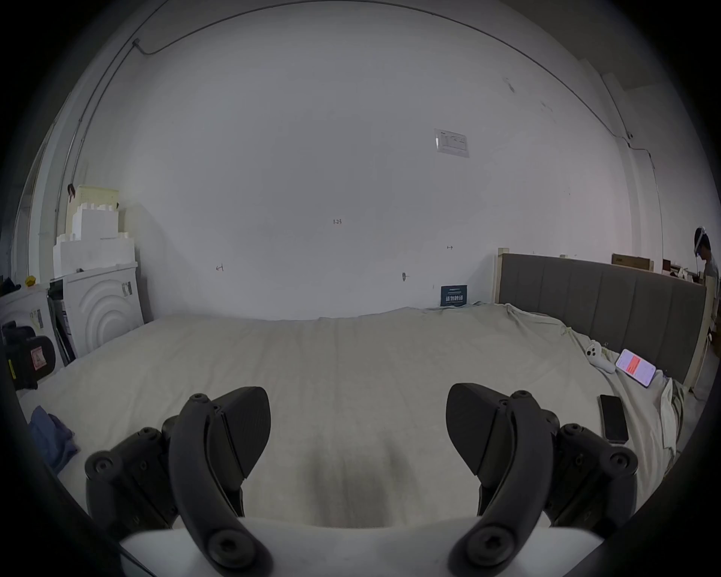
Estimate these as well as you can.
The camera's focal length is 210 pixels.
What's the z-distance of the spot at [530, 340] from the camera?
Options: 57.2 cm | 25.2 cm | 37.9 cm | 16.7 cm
57.2 cm
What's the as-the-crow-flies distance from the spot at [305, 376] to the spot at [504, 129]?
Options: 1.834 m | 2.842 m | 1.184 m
1.834 m
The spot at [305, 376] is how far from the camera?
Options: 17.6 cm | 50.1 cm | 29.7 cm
50.1 cm
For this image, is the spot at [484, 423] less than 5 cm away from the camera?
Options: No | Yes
No
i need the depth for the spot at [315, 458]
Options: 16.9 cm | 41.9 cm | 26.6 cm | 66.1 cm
26.6 cm
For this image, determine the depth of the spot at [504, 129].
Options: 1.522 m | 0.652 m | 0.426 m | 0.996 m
0.996 m
